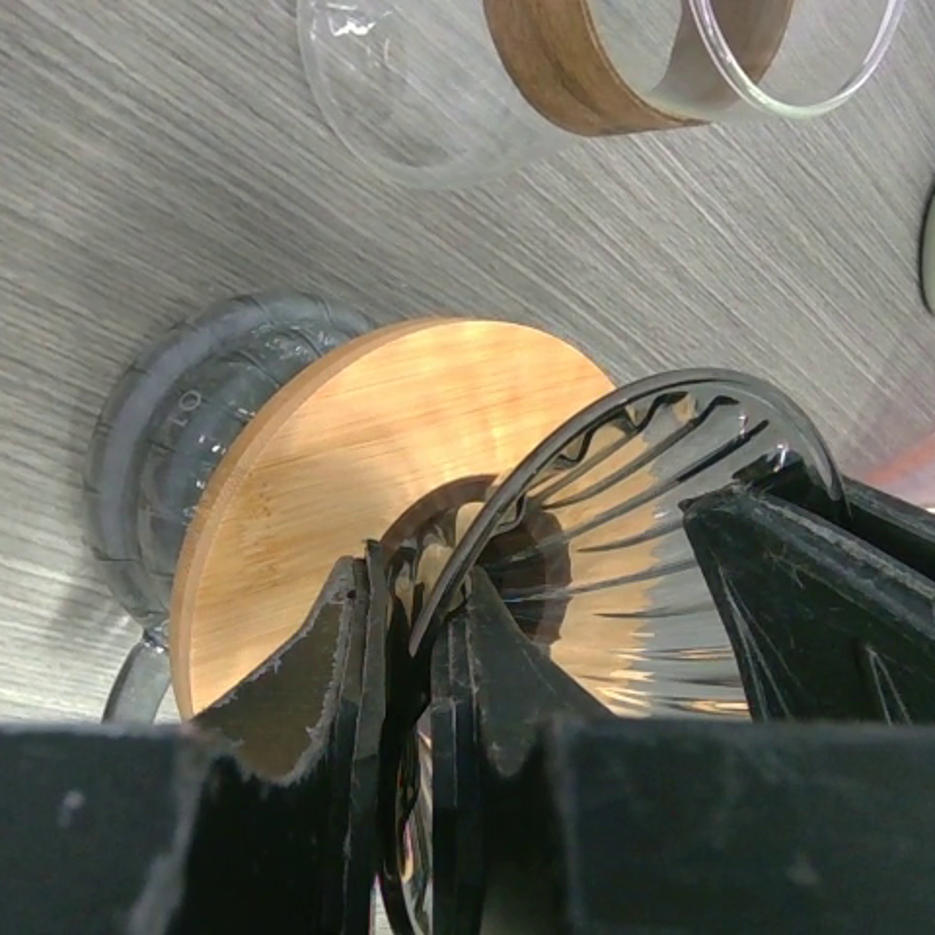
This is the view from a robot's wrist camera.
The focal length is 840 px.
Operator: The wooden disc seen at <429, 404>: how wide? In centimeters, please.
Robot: About 3.4 centimeters across.
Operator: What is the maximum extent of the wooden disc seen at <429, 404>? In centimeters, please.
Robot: It's about 8.7 centimeters long.
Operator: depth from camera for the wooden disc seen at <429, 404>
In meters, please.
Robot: It's 0.166 meters away.
